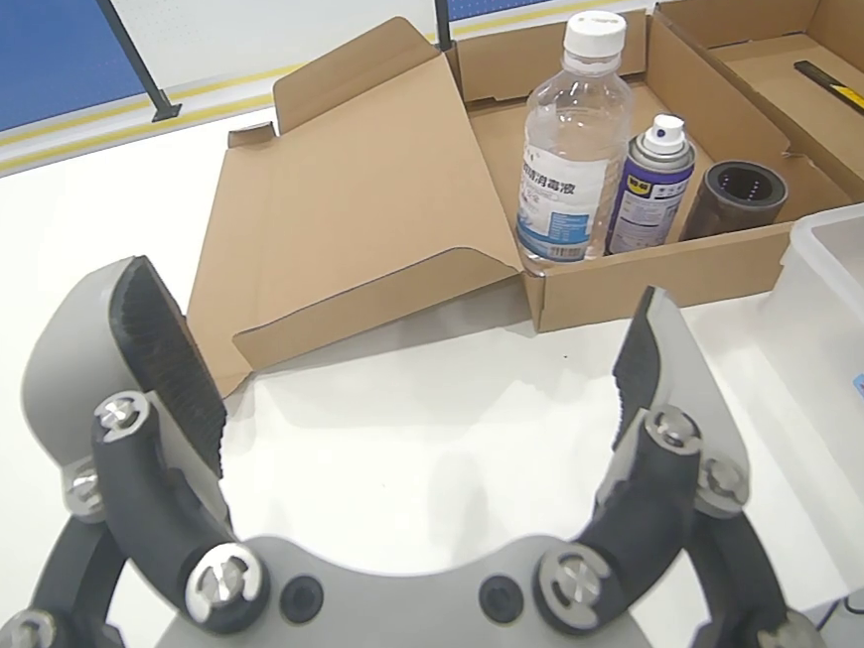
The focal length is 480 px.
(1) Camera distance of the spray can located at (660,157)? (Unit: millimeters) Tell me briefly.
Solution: About 294 mm from the camera.
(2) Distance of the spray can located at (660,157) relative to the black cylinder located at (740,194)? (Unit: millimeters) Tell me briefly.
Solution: 74 mm
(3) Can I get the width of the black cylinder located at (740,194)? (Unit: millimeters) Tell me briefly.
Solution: 56 mm wide.
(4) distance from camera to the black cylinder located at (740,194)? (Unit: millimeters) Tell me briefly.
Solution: 317 mm or so.
